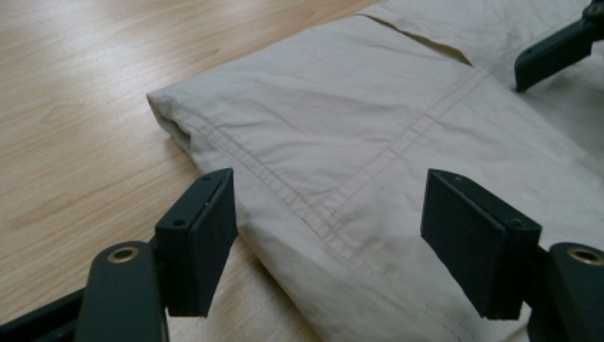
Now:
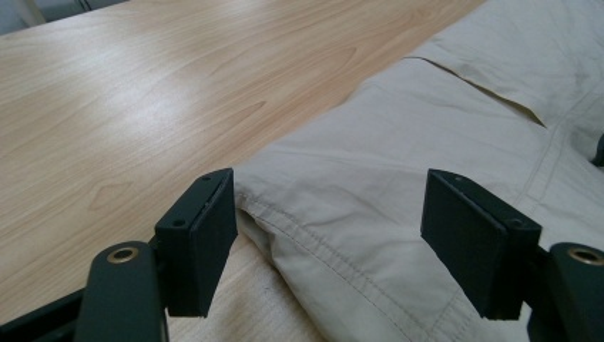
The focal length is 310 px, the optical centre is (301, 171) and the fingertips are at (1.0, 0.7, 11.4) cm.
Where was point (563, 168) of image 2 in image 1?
[473, 98]
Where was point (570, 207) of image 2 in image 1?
[465, 123]
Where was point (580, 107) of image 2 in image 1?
[508, 56]
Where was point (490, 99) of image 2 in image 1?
[422, 45]
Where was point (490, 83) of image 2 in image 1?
[426, 32]
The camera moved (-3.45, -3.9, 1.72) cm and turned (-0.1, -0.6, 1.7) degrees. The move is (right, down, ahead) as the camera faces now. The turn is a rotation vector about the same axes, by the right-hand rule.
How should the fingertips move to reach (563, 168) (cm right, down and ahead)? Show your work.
In image 1: (473, 98)
Lens distortion: small
Corrected for the turn = (473, 98) rotated by (0.1, 0.6, -1.7) degrees = (475, 92)
Parallax in x = 475 - 563 = -88 px
Pixels from centre = 475 - 301 = 174 px
Depth = (focal length * move right - pixels from centre * move ahead) / parallax = (310 * (-3.45) - 174 * 1.72) / (-88) = (-1069.5 - 299.28) / (-88) = -1368.78 / (-88) = 15.6 cm
Right of the camera = (x - centre x) * depth / focal length = (563 - 301) * 15.6 / 310 = 13.2 cm
Down from the camera = (y - centre y) * depth / focal length = (168 - 171) * 15.6 / 310 = -0.2 cm
From the fingertips = (right, down, depth) - fingertips = (13.2, -0.2, 15.6) - (1.0, 0.7, 11.4) = (12.2, -0.9, 4.2) cm
Between the fingers? no
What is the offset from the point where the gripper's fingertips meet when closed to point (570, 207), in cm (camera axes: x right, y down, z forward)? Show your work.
In image 1: (465, 123)
Lens distortion: small
Corrected for the turn = (465, 123) rotated by (0.1, 0.6, -1.7) degrees = (468, 117)
Parallax in x = 468 - 570 = -102 px
Pixels from centre = 468 - 301 = 167 px
Depth = (focal length * move right - pixels from centre * move ahead) / parallax = (310 * (-3.45) - 167 * 1.72) / (-102) = (-1069.5 - 287.24) / (-102) = -1356.74 / (-102) = 13.3 cm
Right of the camera ≈ 11.7 cm
Down from the camera ≈ 1.6 cm
From the fingertips = (right, down, depth) - fingertips = (11.7, 1.6, 13.3) - (1.0, 0.7, 11.4) = (10.7, 0.9, 1.9) cm
Between the fingers? no
